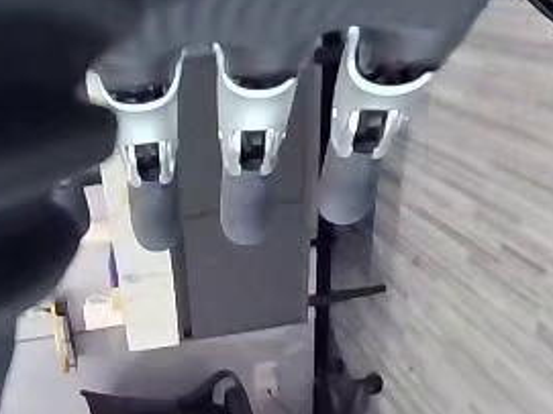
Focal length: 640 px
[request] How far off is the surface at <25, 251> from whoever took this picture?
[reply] The camera is 70 millimetres from the surface at <25, 251>.
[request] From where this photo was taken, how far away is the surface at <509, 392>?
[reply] I'd estimate 1508 millimetres.
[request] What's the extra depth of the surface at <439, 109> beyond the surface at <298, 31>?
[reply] by 1614 millimetres
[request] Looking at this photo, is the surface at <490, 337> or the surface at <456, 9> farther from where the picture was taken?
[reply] The surface at <490, 337> lies farther out.
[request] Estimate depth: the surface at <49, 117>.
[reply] Around 63 millimetres.
